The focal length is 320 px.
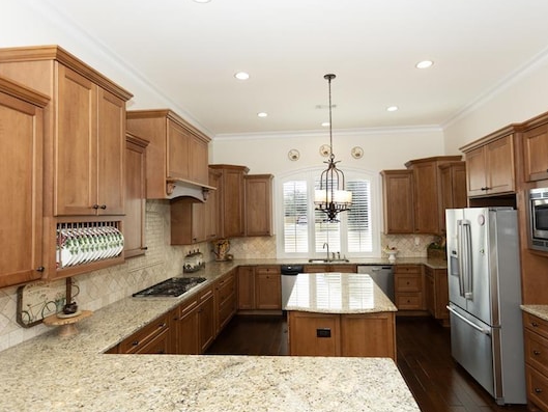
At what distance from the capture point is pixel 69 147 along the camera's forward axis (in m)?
2.00

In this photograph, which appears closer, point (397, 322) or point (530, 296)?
point (530, 296)

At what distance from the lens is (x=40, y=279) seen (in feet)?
6.11

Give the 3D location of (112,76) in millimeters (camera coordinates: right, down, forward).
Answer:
(-1566, -1257, 3184)

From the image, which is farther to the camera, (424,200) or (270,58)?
(424,200)

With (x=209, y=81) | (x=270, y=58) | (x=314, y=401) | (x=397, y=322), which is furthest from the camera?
(x=397, y=322)

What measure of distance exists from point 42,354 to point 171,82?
3.01 m

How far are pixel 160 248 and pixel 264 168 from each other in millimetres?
2860

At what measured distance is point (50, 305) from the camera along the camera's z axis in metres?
2.40

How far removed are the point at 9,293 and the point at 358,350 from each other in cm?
256

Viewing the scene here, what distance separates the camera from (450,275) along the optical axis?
374 cm

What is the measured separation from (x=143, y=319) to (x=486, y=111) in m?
4.85

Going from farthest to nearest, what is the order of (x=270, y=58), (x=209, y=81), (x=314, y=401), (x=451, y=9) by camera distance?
(x=209, y=81), (x=270, y=58), (x=451, y=9), (x=314, y=401)

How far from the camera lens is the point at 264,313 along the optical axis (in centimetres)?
576

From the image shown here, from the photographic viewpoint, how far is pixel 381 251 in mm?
6003

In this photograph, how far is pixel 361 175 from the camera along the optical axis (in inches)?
241

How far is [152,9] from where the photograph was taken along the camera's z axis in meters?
2.48

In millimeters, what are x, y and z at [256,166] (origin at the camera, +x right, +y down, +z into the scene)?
(-341, -775, 6389)

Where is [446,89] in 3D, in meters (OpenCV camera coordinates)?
(2.26, -1.51, 4.16)

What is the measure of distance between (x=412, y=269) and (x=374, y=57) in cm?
354

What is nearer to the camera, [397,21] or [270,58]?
[397,21]

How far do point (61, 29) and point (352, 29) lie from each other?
2.35 m

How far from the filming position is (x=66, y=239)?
202 centimetres
